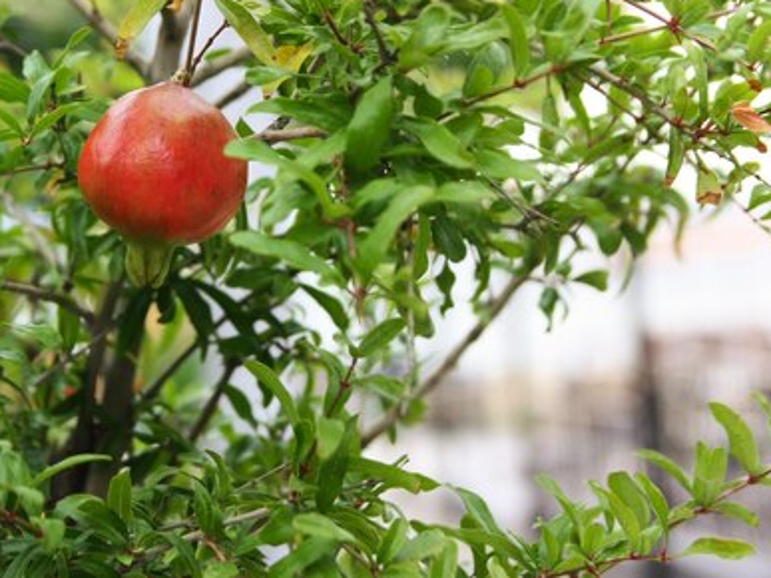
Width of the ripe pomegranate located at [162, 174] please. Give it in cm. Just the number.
8
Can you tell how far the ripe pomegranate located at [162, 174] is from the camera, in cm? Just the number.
93
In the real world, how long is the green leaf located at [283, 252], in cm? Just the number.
5
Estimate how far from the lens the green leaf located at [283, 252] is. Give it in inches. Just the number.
33
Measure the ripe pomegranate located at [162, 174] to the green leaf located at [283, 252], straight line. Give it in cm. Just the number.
11
